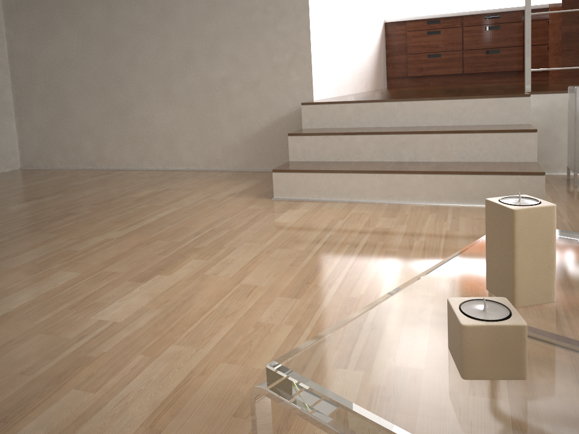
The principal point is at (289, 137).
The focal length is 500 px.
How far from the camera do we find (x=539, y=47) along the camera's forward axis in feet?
17.3

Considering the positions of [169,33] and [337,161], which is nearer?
[337,161]

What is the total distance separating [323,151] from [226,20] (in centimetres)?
121

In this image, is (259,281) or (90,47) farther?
(90,47)

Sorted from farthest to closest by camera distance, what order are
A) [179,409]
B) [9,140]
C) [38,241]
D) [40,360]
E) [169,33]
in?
[9,140] → [169,33] → [38,241] → [40,360] → [179,409]

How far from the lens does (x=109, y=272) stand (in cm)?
157

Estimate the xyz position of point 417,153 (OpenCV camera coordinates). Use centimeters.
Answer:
(63, 8, 243)

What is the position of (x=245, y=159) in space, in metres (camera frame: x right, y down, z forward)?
(-0.29, 0.15, 3.31)

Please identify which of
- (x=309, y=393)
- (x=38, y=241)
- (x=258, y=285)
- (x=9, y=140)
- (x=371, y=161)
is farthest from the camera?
(x=9, y=140)

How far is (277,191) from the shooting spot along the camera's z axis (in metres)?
2.44

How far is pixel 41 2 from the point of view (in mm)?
3732

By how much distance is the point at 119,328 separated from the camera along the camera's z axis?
1.20m

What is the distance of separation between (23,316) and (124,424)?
1.97 ft

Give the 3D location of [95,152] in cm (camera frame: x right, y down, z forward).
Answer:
(-146, 11, 373)

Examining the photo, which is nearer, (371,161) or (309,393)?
(309,393)

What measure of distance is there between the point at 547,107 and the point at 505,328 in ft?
8.15

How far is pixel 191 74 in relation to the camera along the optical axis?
11.1ft

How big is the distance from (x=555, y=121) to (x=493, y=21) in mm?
3087

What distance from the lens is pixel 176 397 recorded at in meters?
0.92

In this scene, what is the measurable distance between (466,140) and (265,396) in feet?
6.50

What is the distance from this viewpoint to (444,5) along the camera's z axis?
614cm

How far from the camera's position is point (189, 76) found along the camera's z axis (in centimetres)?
338

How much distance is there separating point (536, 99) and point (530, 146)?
1.77ft
